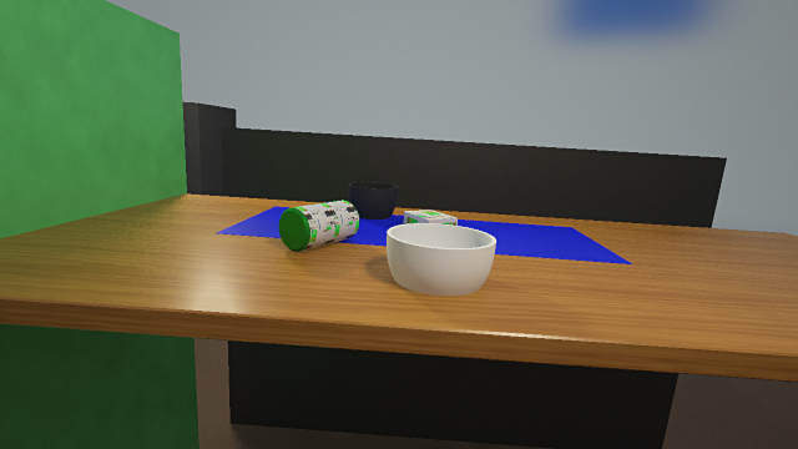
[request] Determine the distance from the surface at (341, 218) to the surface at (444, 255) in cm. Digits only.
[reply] 24.2
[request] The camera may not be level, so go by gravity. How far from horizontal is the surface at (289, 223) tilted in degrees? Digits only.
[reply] 90
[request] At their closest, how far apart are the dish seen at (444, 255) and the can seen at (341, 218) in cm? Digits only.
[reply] 12.0
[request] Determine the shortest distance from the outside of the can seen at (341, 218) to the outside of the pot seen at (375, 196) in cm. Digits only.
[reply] 15.2
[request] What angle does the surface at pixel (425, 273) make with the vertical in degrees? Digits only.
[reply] 10
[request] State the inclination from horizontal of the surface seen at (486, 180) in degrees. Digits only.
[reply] 90
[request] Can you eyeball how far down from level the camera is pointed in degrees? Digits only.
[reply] 12
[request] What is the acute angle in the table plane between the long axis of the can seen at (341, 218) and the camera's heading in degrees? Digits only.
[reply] 32
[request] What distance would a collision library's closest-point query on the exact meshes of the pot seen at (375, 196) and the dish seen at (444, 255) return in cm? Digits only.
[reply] 29.2
